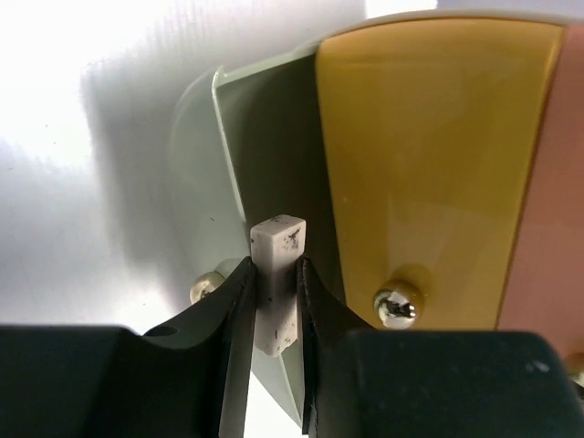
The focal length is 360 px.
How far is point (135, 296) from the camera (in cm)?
22.2
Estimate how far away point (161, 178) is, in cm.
21.1
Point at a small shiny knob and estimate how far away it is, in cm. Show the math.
Pixel: (398, 305)
Edges: (374, 305), (422, 305)
Span in pixels = 422 - 374 = 48 px
Physical span: about 2.1 cm
Depth = focal length * physical span / span in pixels = 360 * 2.1 / 48 = 15.8 cm
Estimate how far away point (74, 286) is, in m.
0.194
